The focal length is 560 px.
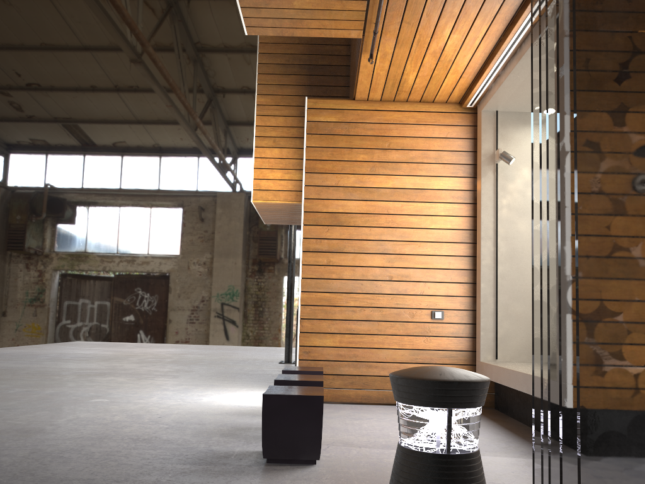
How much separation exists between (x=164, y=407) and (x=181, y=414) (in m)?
0.43

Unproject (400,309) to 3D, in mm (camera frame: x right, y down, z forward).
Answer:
(770, 394, 5519)

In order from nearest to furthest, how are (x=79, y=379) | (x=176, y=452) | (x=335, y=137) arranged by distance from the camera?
(x=176, y=452), (x=335, y=137), (x=79, y=379)

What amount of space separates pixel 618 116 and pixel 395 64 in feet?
13.5

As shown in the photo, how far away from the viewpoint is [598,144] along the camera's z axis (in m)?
1.07

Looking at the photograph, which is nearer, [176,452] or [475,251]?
[176,452]

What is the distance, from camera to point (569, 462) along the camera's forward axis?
110 cm

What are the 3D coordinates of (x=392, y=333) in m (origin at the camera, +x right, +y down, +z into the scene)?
(0.69, 0.63, 5.50)

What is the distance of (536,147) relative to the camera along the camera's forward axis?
1303 mm

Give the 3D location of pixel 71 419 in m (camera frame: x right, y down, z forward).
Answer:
(-1.92, 1.14, 4.26)

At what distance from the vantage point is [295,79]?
6952 mm

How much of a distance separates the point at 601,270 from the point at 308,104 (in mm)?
4996

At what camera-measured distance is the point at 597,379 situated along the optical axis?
1035mm

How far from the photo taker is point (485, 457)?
3428 millimetres

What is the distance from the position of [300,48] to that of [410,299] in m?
3.59

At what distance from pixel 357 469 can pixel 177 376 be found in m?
4.93

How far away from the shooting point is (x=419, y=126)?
5685 mm

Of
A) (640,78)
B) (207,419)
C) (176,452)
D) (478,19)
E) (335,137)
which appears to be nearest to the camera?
(640,78)

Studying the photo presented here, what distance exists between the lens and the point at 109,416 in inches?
174

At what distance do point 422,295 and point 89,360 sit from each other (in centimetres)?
665

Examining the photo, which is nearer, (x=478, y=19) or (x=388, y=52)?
(x=478, y=19)

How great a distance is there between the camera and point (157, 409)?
15.8 feet

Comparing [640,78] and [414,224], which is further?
[414,224]
